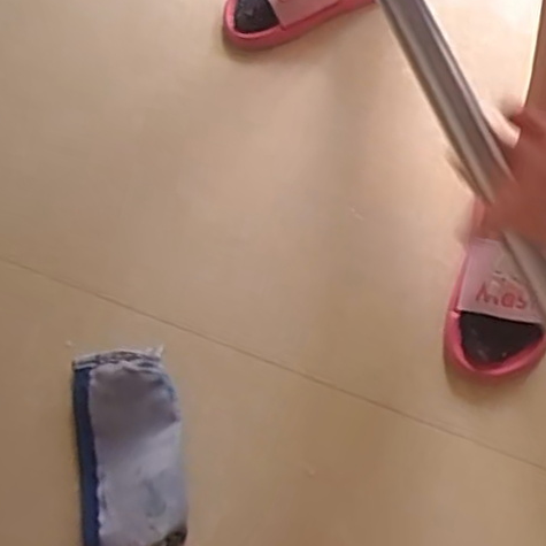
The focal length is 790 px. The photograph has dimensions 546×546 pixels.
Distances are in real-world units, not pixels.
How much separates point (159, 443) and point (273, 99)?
16.36 inches

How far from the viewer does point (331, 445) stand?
0.765m

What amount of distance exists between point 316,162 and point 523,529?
431 millimetres

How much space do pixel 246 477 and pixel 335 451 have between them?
87 millimetres

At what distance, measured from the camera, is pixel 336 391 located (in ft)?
2.544

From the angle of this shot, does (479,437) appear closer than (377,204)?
Yes

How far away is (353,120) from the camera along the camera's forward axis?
91.3 centimetres

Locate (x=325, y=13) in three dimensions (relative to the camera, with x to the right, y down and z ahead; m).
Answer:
(0.065, -0.321, 0.952)

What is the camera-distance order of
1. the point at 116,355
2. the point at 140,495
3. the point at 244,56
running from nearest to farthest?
the point at 140,495
the point at 116,355
the point at 244,56

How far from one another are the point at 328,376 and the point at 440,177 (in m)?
0.264

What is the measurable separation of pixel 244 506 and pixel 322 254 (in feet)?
0.854

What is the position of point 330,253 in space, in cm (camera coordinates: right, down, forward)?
(6.1, -2.1, 83.0)

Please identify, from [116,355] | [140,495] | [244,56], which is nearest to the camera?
[140,495]

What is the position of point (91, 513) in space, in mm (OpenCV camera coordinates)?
(-163, 216, 733)

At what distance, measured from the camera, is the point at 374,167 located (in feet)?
2.890

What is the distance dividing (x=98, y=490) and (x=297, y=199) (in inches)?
13.90

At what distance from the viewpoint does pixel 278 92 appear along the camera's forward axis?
3.052ft

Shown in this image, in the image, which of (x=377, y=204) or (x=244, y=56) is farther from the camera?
(x=244, y=56)

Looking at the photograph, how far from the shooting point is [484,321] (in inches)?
30.77

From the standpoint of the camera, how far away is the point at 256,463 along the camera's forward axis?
765 mm

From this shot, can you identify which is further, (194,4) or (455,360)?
(194,4)

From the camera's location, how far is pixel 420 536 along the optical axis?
0.744 meters

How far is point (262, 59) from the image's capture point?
37.55 inches
